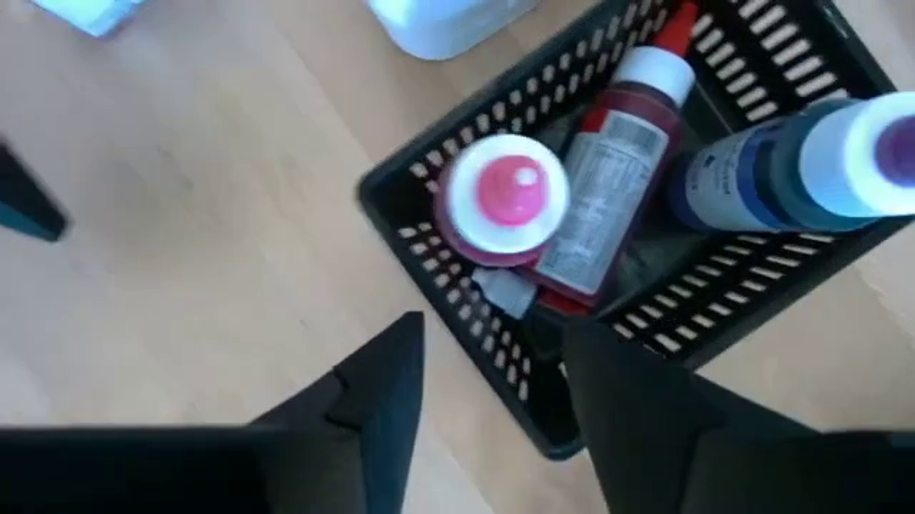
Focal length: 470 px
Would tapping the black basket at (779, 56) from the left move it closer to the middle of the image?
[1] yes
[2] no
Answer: 2
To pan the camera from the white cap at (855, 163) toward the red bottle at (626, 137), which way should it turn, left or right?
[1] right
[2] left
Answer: 2
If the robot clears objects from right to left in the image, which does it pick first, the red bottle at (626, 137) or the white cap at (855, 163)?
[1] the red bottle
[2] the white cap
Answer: 2
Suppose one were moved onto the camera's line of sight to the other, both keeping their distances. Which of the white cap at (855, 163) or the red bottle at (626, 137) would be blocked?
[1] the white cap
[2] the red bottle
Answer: 2
